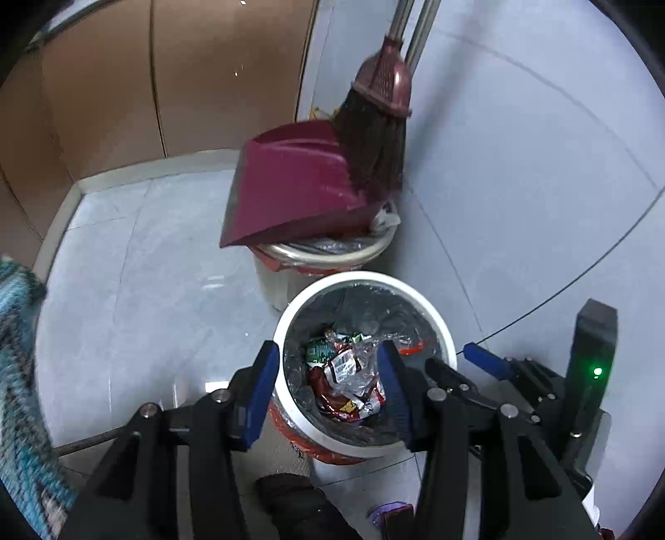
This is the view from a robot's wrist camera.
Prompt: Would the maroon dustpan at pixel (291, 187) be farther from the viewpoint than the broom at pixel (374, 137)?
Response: Yes.

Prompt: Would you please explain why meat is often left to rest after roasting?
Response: Resting lets the juices settle back into the meat so that it stays moist when sliced.

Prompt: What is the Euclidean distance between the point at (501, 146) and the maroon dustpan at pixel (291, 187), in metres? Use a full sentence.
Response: The real-world distance between the point at (501, 146) and the maroon dustpan at pixel (291, 187) is approximately 0.305 m.

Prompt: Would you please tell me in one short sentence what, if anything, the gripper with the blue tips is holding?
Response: The gripper does not appear to be holding anything.

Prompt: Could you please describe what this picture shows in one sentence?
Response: A black robotic gripper with blue tips is positioned over a lined bin of wrappers, with a second bin, a maroon dustpan and a broom behind it in a corner with pale tiles and brown cabinets.

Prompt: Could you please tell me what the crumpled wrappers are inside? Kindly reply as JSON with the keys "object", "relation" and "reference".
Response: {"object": "crumpled wrappers", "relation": "in", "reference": "round bin with a white rim"}

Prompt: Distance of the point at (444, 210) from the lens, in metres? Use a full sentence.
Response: The point at (444, 210) has a depth from the camera of 0.366 m.

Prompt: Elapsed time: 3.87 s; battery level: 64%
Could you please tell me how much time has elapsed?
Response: The elapsed time is 3.87 s.

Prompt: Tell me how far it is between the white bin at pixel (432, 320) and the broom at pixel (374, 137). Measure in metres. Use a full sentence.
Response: Measured point to point, the white bin at pixel (432, 320) and the broom at pixel (374, 137) are 0.263 m apart.

